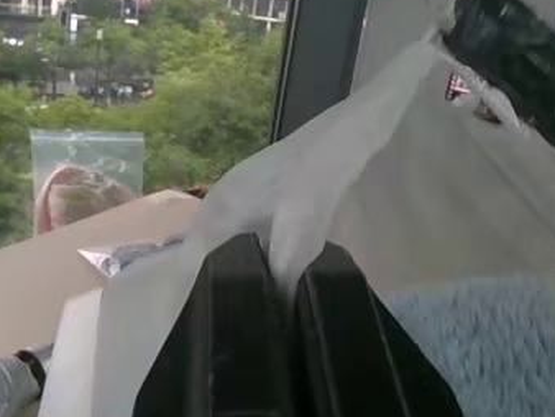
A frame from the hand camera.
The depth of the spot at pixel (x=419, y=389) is 7 cm.
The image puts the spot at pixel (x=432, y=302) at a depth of 9 cm.
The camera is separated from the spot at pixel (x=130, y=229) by 73 cm.
